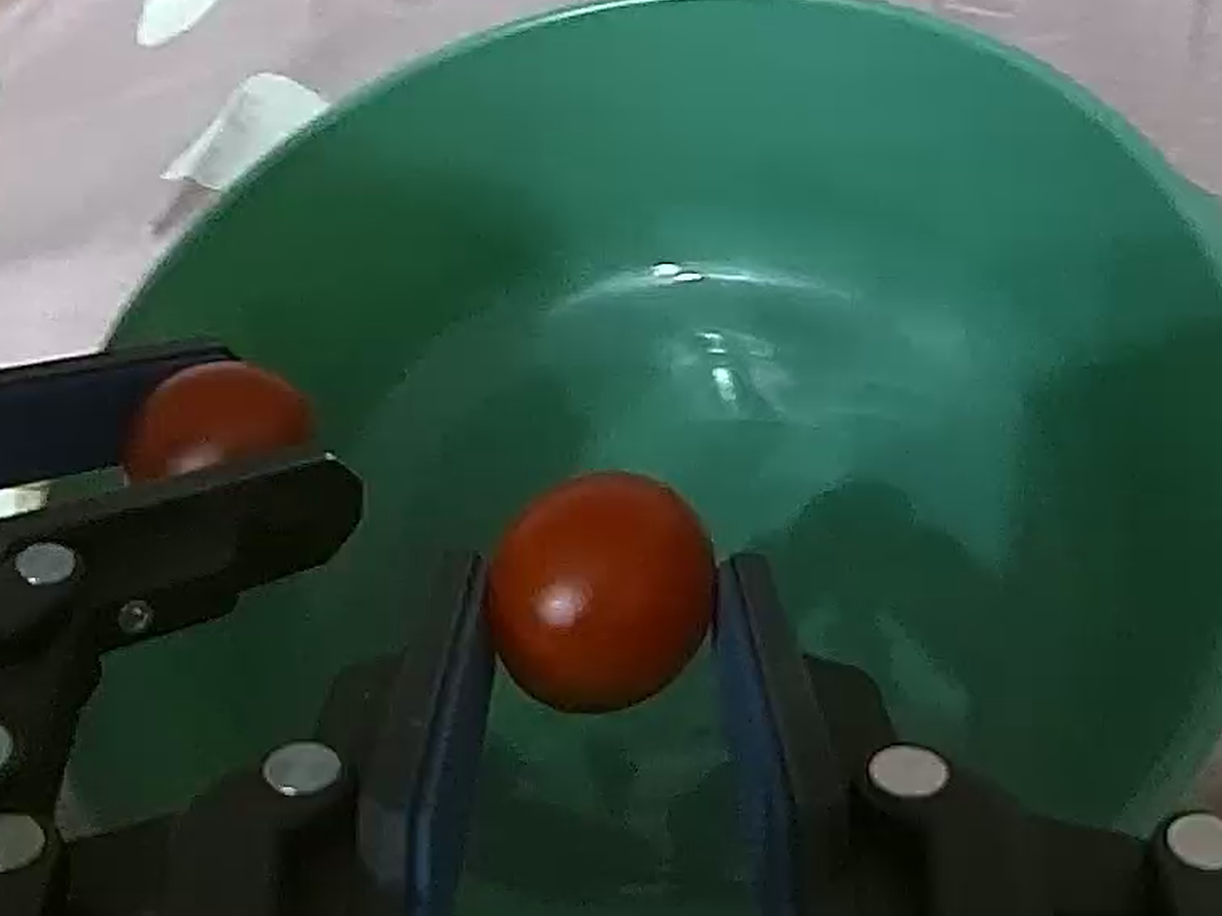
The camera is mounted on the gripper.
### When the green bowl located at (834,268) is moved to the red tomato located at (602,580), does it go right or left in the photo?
left

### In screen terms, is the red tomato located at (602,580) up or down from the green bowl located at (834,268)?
down

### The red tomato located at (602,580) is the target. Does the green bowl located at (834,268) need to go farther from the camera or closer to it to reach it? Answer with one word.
closer

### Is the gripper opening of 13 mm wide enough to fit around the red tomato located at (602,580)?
no

